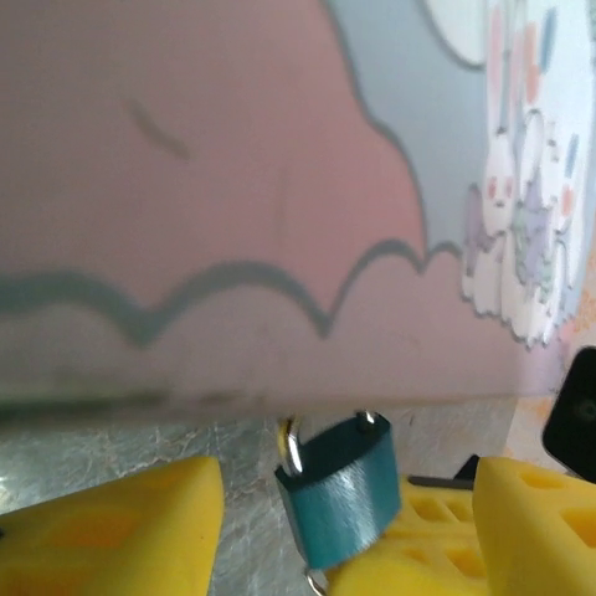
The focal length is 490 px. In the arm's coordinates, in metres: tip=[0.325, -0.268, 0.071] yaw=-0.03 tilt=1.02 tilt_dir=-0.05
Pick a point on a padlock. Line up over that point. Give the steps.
Padlock: pixel (342, 492)
Spot straight below the gripper: (337, 475)
Offset right in the image: about -0.002 m
Offset up in the image: about -0.002 m
Image right, in the arm's axes = (cos(yaw), sin(yaw)) = (cos(-0.03), sin(-0.03)) = (1.000, -0.030)
Image up, in the arm's axes = (-sin(yaw), cos(yaw)) = (0.030, 1.000)
Move = offset right * image right + offset up * image up = -0.002 * (1.000, -0.030) + (-0.002) * (0.030, 1.000) = (-0.002, -0.002) m
New position = tip + move = (0.325, -0.268) + (-0.002, -0.002) = (0.323, -0.270) m
Length of the move = sqrt((-0.002)^2 + (-0.002)^2) = 0.003 m
Already lined up (within 0.02 m)? 0.003 < 0.02, so yes
